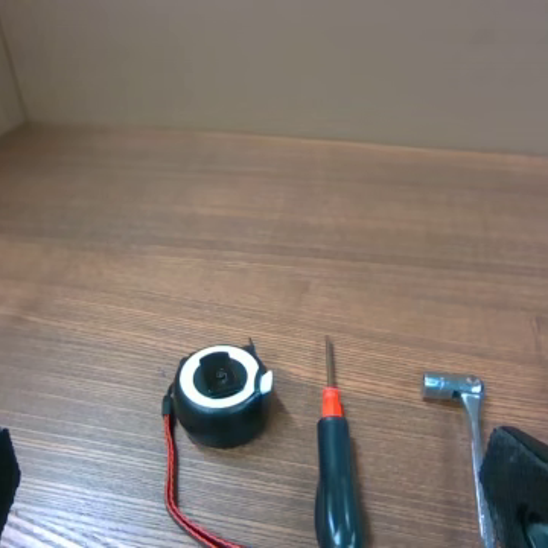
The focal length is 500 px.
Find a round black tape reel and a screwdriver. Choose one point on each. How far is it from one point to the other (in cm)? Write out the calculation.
Round black tape reel: pixel (224, 379), depth ~ 27.2 cm
Screwdriver: pixel (335, 487), depth ~ 23.6 cm
Difference across the image ~ 7.1 cm
Depth difference = 27.2 - 23.6 = 3.6 cm
Straight-line distance = sqrt(difference across the image**2 + depth difference**2) = sqrt(7.1**2 + 3.6**2) = 8.0 cm
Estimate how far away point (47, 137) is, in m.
0.66
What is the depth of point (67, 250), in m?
0.44
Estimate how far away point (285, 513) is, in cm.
24.4
